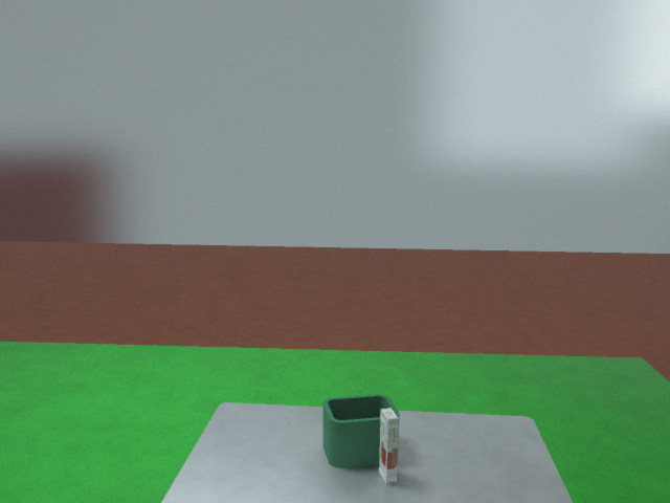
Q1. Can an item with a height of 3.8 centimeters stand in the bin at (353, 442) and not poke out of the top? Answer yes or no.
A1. Yes.

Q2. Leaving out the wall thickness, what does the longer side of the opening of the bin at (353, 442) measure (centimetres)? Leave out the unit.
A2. 9.1

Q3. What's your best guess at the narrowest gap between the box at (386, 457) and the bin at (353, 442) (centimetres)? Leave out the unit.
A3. 1.9

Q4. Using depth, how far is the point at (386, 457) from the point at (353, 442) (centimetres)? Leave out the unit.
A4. 6.2

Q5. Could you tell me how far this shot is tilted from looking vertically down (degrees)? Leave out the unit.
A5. 78

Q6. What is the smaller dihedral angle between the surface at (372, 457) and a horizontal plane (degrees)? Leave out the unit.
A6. 90

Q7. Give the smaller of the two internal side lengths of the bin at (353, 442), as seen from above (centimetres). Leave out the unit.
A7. 7.0

